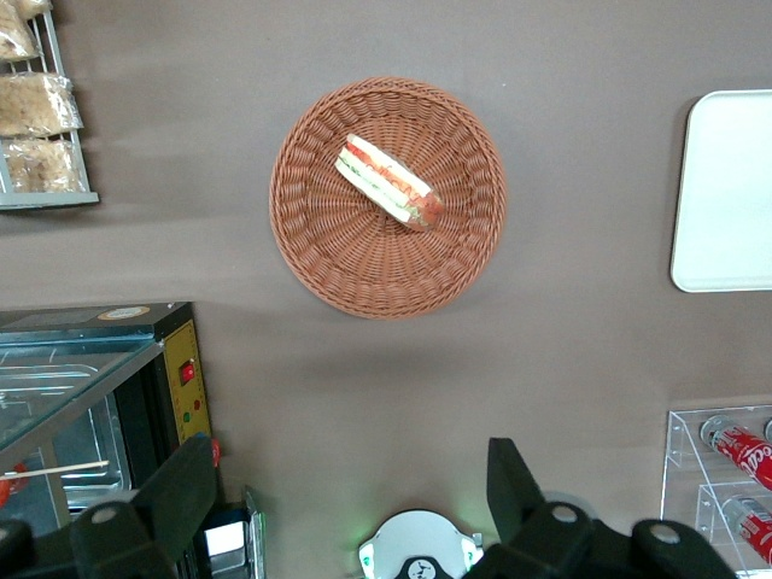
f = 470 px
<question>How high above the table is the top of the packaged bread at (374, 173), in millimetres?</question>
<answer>132</answer>
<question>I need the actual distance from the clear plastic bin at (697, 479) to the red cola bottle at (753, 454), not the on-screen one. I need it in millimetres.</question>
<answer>130</answer>
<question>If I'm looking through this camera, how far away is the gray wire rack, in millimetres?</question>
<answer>575</answer>
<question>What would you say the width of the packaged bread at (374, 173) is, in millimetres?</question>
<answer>49</answer>
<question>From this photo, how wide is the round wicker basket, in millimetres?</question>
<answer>287</answer>
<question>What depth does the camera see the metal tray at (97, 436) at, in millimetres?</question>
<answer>555</answer>
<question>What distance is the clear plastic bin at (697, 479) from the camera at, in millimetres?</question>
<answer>734</answer>
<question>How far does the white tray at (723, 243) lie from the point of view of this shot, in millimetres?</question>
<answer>643</answer>
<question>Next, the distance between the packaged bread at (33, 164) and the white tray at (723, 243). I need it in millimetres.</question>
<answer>902</answer>
